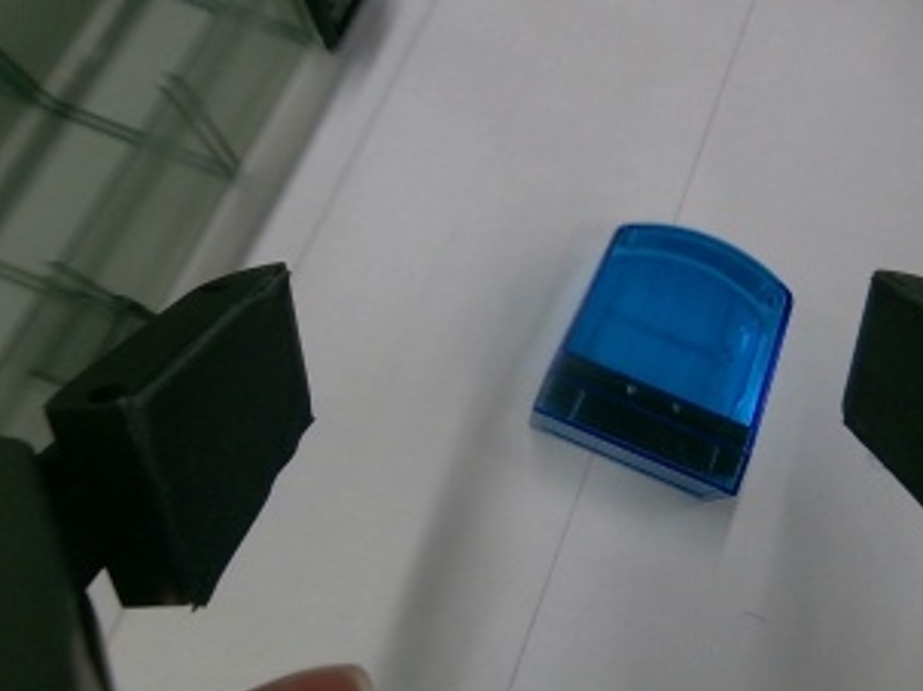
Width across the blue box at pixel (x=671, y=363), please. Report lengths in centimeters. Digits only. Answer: 4.8
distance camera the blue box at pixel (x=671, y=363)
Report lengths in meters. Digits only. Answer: 0.158
